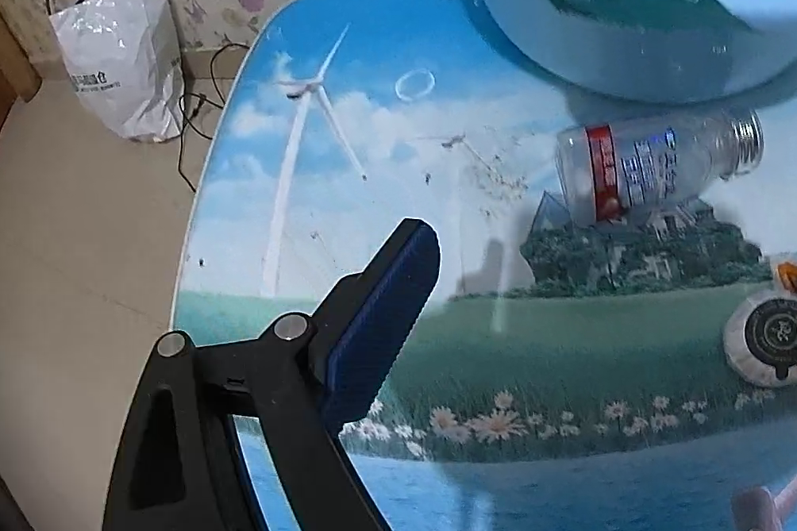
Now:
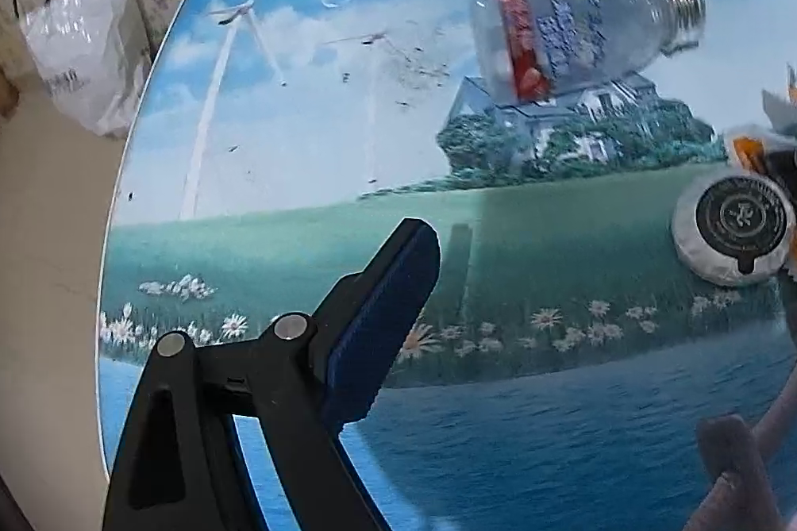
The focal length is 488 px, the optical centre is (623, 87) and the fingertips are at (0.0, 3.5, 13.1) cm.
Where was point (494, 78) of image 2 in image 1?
[575, 199]
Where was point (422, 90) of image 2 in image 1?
[503, 200]
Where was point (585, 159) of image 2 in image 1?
[653, 276]
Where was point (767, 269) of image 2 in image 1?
out of view
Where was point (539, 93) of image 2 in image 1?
[615, 216]
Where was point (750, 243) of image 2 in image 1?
[787, 355]
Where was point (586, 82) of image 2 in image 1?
[655, 207]
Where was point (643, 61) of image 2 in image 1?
[704, 185]
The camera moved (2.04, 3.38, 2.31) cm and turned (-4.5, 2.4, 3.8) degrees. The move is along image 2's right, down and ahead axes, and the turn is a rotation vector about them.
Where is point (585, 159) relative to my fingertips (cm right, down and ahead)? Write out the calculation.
Same point in image 1: (653, 276)
Lens distortion: too large to triangulate
Estimated depth ~ 15.9 cm
Right of the camera = (x - centre x) * depth / focal length = (585 - 623) * 15.9 / 488 = -1.2 cm
Down from the camera = (y - centre y) * depth / focal length = (159 - 87) * 15.9 / 488 = 2.3 cm
From the fingertips = (right, down, depth) - fingertips = (-1.2, 2.3, 15.9) - (0.0, 3.5, 13.1) = (-1.2, -1.2, 2.8) cm
Between the fingers? no
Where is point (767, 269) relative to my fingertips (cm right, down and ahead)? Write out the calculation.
Same point in image 1: out of view, so can't triangulate
Estimated depth ~ 13.0 cm
Right of the camera ~ 4.2 cm
Down from the camera ~ 5.3 cm
From the fingertips = (right, down, depth) - fingertips = (4.2, 5.3, 13.0) - (0.0, 3.5, 13.1) = (4.2, 1.8, -0.1) cm
Between the fingers? maybe
